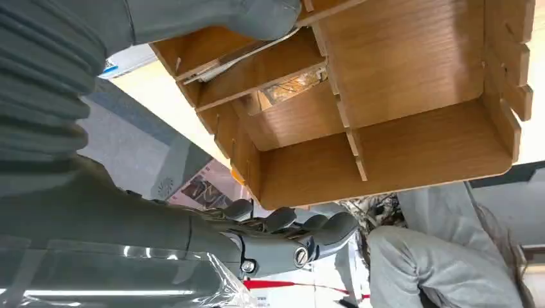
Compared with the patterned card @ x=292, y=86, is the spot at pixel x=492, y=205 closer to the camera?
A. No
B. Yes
A. No
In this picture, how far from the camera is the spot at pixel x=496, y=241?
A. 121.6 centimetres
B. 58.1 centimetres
B. 58.1 centimetres
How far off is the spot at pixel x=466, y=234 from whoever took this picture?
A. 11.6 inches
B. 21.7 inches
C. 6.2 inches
B. 21.7 inches
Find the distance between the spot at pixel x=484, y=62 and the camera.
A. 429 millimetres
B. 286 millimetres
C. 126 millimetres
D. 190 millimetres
D. 190 millimetres
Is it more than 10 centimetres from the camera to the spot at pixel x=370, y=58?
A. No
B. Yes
B. Yes
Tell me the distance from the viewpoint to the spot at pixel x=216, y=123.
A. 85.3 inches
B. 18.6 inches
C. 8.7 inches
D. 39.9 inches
C. 8.7 inches
